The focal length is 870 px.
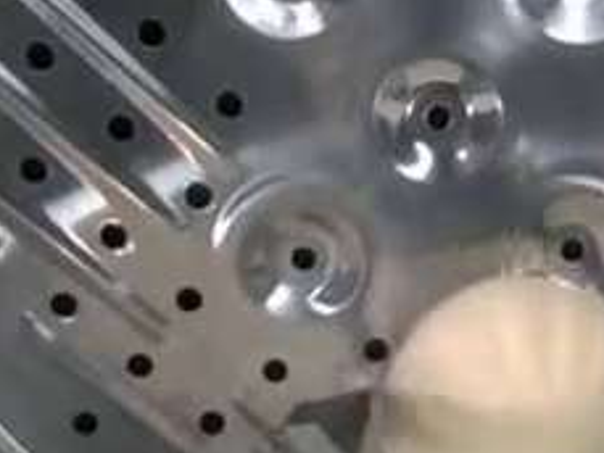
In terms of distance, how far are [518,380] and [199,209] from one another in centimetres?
9.5

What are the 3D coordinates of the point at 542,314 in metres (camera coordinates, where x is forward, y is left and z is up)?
(0.230, -0.065, -0.024)

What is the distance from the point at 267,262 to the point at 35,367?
0.217 ft

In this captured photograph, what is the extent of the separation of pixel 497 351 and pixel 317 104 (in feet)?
0.264

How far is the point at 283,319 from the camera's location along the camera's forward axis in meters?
0.241

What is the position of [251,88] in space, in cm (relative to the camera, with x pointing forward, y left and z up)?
(22.7, 1.1, 3.5)

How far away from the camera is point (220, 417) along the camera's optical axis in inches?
10.01

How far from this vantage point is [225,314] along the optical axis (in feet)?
0.795

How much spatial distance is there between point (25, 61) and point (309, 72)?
6.7 cm

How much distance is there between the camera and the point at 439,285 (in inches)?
9.24

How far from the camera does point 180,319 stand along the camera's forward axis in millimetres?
244

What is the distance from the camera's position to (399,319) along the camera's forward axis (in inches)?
9.37

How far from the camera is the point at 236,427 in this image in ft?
0.820

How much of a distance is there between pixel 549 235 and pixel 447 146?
3.7cm

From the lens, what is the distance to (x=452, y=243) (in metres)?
0.231

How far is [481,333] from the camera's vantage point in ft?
0.761

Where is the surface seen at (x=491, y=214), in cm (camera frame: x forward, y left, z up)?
(22.8, -5.1, 0.3)

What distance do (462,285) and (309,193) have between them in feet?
0.157
